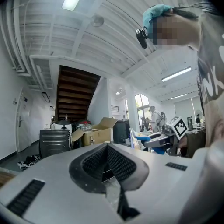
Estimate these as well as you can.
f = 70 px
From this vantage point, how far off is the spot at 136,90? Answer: I'd say 298.0 centimeters.
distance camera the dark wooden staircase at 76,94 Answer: Around 216.1 centimeters.
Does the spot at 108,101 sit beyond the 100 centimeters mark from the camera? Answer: Yes.
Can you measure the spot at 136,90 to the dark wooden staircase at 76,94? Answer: 261.2 centimeters
